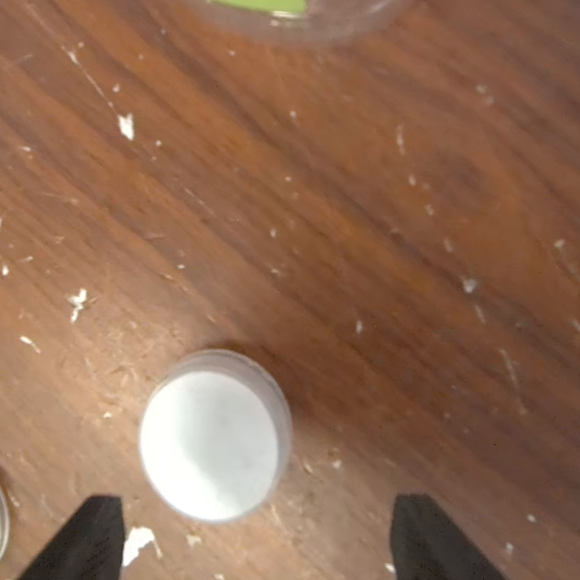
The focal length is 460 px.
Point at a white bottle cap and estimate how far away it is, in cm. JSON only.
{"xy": [216, 422], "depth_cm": 11.7}
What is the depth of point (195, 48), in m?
0.13
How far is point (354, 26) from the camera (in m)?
0.12
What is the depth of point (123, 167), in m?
0.13
